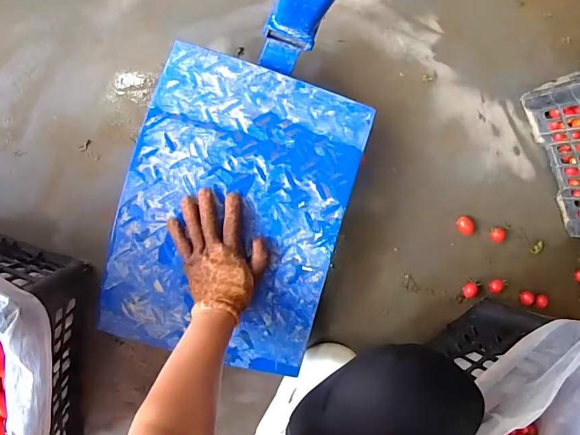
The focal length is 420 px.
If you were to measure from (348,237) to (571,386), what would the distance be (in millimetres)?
457

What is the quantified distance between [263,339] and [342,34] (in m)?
0.49

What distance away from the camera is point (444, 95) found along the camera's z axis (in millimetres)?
688

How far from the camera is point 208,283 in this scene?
1.637 feet

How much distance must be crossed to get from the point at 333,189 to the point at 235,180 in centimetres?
13.2

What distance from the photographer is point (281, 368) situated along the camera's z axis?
0.56 m

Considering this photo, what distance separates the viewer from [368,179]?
2.204 feet

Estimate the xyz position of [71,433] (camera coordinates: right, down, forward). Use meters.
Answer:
(-0.404, 0.358, 0.580)

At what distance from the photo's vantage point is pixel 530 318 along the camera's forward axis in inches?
22.94

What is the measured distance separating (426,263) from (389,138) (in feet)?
0.74

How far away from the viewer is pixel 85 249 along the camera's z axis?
0.60 meters

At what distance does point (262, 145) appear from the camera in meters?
0.54

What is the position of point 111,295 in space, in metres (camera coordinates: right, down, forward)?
(-0.243, 0.100, 0.516)

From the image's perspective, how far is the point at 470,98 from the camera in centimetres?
69.9

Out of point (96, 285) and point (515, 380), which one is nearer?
point (515, 380)

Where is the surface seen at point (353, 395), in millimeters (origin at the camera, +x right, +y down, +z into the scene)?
(52, 164, 357)

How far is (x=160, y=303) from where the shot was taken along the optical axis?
52.5 centimetres

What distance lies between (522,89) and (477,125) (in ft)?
0.48

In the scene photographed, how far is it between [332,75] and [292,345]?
427 mm
